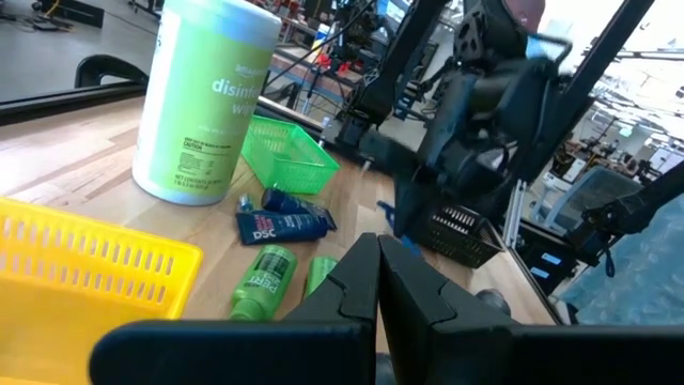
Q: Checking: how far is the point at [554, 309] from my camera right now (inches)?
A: 21.0 inches
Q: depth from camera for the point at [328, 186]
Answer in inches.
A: 23.4 inches
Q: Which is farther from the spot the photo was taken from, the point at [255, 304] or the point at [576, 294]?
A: the point at [576, 294]
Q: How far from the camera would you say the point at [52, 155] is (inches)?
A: 14.4 inches
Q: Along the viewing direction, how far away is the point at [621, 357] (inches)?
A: 1.4 inches
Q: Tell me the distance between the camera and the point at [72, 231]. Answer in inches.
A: 9.1 inches
